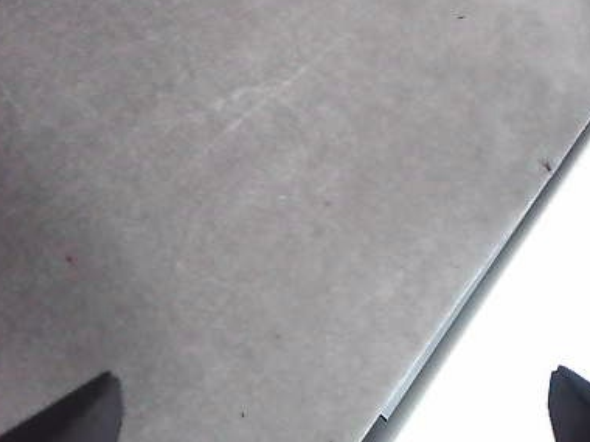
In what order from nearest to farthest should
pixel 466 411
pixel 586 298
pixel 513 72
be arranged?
pixel 466 411 < pixel 586 298 < pixel 513 72

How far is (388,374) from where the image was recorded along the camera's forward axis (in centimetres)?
33.6

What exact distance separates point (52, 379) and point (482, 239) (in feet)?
0.751

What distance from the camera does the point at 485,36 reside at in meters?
0.440

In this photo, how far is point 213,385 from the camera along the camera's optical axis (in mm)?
303

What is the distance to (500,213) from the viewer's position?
0.396 metres

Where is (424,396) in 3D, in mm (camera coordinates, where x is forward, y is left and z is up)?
(339, -63, -85)

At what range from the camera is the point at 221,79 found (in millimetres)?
353

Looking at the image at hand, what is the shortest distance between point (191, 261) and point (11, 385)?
8.6 cm

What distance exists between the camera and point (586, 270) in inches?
16.00

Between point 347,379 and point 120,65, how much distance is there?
180mm

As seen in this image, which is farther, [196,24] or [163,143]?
[196,24]

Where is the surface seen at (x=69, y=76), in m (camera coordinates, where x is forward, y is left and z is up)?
(0.323, 0.101, 0.065)

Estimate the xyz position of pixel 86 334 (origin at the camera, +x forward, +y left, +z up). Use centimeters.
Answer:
(29.0, 8.4, -4.6)

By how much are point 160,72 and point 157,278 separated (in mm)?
102

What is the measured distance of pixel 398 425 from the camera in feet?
1.081

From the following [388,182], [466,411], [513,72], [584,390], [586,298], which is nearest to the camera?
[584,390]

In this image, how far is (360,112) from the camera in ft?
1.249

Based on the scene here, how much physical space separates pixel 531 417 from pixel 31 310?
24.6 cm

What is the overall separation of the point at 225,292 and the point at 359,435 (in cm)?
8.9

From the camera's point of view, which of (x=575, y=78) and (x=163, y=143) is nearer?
(x=163, y=143)

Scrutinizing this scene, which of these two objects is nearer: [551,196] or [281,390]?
[281,390]

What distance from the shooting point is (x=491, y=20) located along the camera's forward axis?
0.447m
